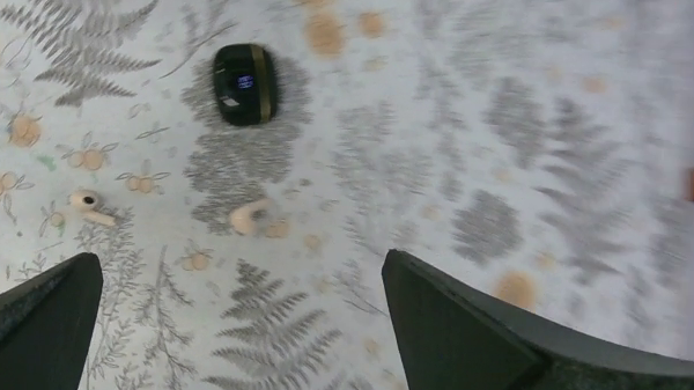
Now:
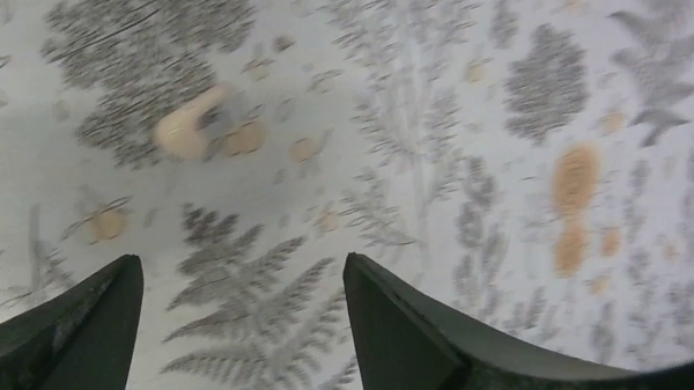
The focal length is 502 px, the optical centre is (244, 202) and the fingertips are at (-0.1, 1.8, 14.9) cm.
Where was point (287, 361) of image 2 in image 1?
[288, 371]
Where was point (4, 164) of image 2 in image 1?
[156, 222]
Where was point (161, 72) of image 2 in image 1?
[238, 188]
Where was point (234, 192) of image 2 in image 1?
[268, 258]
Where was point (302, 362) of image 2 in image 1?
[297, 375]
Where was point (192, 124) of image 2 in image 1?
[249, 216]
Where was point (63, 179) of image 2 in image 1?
[181, 234]
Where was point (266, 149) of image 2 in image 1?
[290, 237]
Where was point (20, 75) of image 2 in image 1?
[172, 181]
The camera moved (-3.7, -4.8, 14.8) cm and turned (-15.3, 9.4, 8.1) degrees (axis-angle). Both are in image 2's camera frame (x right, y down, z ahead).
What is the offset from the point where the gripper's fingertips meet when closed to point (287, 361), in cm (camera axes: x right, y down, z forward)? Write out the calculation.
In image 1: (288, 371)
Lens distortion: small
Without the rotation = (288, 371) rotated by (15.3, -9.4, -8.1) degrees = (218, 229)
Shift in y = 229 - 361 = -132 px
Pixels from centre = 229 - 202 = 27 px
Depth = (focal length * move down - pixels from centre * move ahead) / shift = (502 * (-4.8) - 27 * 14.8) / (-132) = (-2409.6 - 399.6) / (-132) = -2809.2 / (-132) = 21.3 cm
Right of the camera = (x - centre x) * depth / focal length = (287 - 244) * 21.3 / 502 = 1.8 cm
Down from the camera = (y - centre y) * depth / focal length = (361 - 202) * 21.3 / 502 = 6.7 cm
Offset = (right, down, depth) - fingertips = (1.8, 6.7, 21.3) - (-0.1, 1.8, 14.9) = (1.9, 4.9, 6.4) cm
Between the fingers? no
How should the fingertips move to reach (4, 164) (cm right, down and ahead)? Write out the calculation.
In image 1: (156, 222)
Lens distortion: small
Without the rotation = (156, 222) rotated by (15.3, -9.4, -8.1) degrees = (59, 103)
Shift in y = 103 - 164 = -61 px
Pixels from centre = 103 - 202 = -99 px
Depth = (focal length * move down - pixels from centre * move ahead) / shift = (502 * (-4.8) - (-99) * 14.8) / (-61) = (-2409.6 - (-1465.2)) / (-61) = -944.4 / (-61) = 15.5 cm
Right of the camera = (x - centre x) * depth / focal length = (4 - 244) * 15.5 / 502 = -7.4 cm
Down from the camera = (y - centre y) * depth / focal length = (164 - 202) * 15.5 / 502 = -1.2 cm
Offset = (right, down, depth) - fingertips = (-7.4, -1.2, 15.5) - (-0.1, 1.8, 14.9) = (-7.3, -3.0, 0.6) cm
Between the fingers? no
